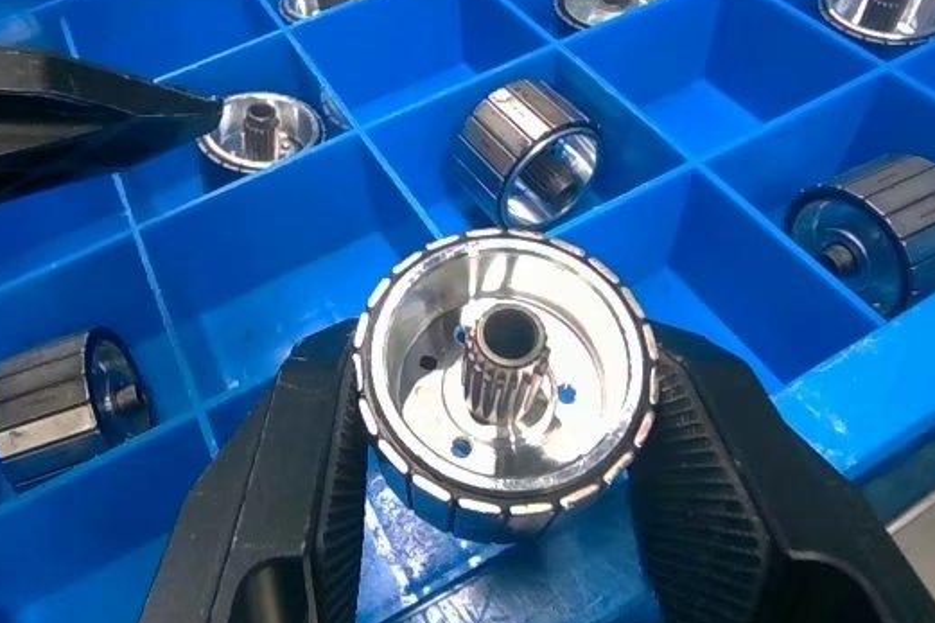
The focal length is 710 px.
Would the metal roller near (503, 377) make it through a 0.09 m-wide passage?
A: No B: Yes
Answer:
B
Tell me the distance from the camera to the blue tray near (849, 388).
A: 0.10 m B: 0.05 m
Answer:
A
